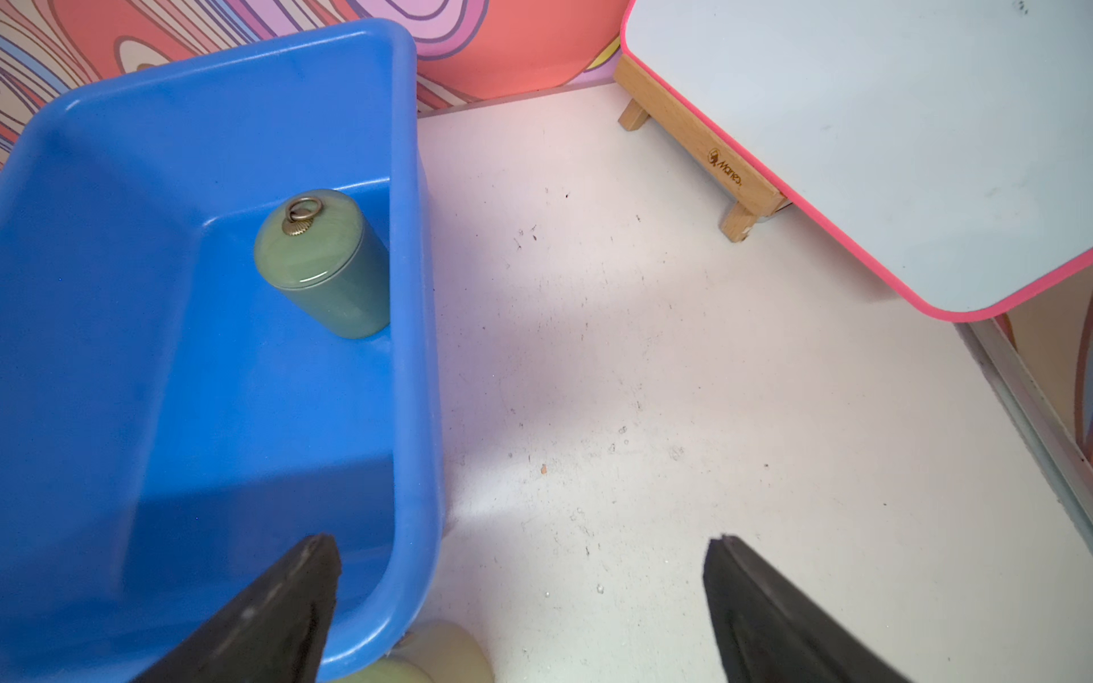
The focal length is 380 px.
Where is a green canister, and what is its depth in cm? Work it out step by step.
Pixel: (320, 252)
Endpoints: (287, 296), (377, 236)
Size in the image = √((377 - 287)² + (296 - 236)²) = 108 px
Actual size ≈ 7.4 cm
Distance = focal length × actual size / size in the image = 380 × 7.4 / 108 = 26.0 cm
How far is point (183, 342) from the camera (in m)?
0.354
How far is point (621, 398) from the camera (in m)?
0.291
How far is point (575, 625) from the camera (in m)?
0.237
